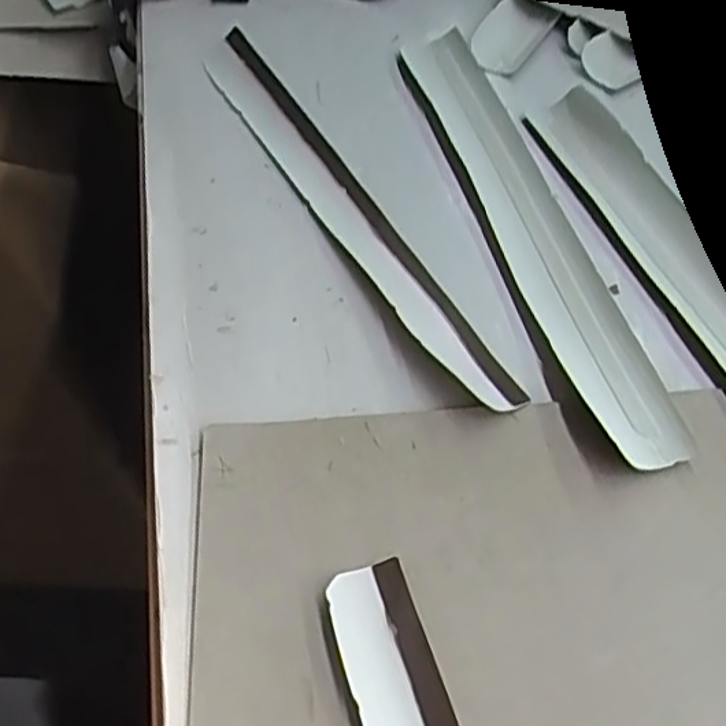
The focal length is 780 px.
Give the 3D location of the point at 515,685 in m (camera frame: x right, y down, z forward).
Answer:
(0.044, 0.092, 0.223)

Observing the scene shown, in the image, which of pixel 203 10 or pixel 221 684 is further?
pixel 203 10

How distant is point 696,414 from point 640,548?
5.7 cm

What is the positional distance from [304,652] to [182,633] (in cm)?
3.7

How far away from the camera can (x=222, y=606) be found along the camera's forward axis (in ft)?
0.769

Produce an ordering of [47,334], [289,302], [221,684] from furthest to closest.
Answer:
[47,334] > [289,302] > [221,684]

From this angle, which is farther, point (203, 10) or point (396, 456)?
point (203, 10)

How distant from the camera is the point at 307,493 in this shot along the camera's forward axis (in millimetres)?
255

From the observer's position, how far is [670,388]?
27.6 centimetres

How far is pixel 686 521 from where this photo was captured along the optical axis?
0.249 meters

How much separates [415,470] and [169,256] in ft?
0.442

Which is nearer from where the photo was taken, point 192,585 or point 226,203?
point 192,585

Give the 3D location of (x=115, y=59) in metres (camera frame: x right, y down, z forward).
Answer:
(-0.137, -0.168, 0.431)

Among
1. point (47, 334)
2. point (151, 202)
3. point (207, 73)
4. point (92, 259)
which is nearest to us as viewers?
point (151, 202)

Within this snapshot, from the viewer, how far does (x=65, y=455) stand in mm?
710

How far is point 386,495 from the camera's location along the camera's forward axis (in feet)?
0.840

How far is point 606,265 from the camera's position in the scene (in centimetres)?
31.3

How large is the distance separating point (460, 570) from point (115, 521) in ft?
2.137

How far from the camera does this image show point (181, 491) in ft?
0.842

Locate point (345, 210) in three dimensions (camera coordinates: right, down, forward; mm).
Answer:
(-7, -65, 329)

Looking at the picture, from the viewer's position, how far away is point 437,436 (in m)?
0.270

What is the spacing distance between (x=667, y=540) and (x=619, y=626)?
3.4cm

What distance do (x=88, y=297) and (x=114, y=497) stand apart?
0.280m
